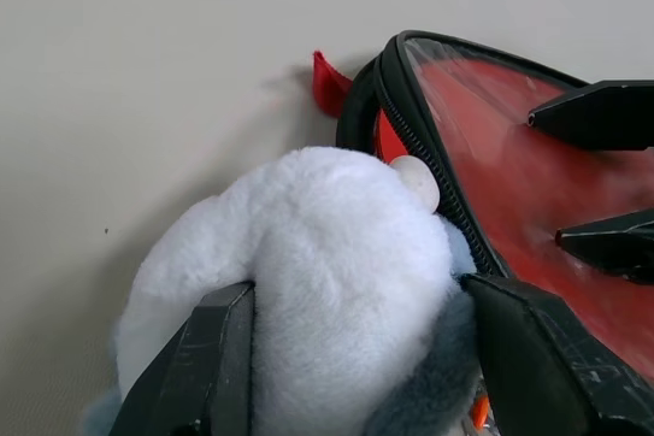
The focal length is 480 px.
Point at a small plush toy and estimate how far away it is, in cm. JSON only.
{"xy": [327, 311], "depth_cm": 8.7}
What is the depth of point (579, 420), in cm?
6.2
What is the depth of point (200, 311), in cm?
7.7
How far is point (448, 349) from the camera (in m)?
0.092
